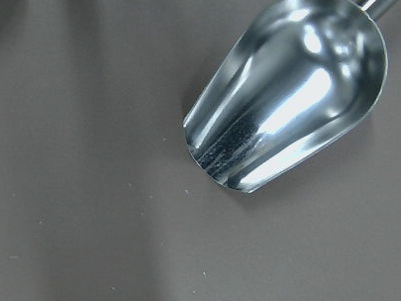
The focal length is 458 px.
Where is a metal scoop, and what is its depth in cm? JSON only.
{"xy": [286, 90], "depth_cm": 31.8}
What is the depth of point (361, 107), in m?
0.306
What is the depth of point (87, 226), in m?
0.351
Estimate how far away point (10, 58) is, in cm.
35.6
